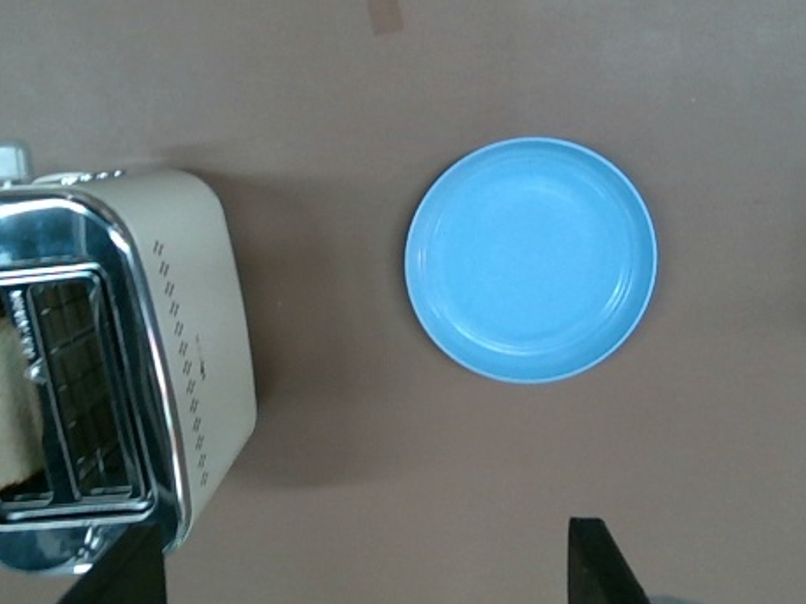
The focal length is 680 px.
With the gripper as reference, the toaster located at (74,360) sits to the left.
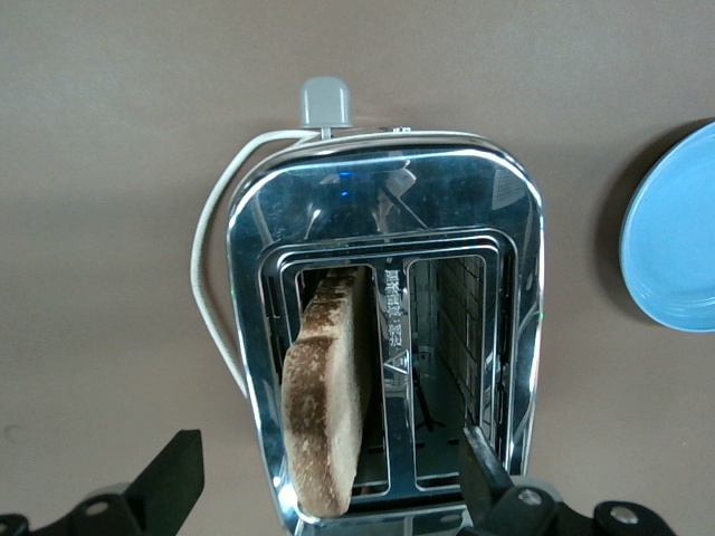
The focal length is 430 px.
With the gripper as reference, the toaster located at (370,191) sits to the right.
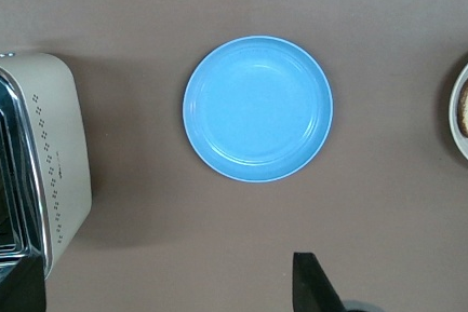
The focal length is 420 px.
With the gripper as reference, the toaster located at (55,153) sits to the left.
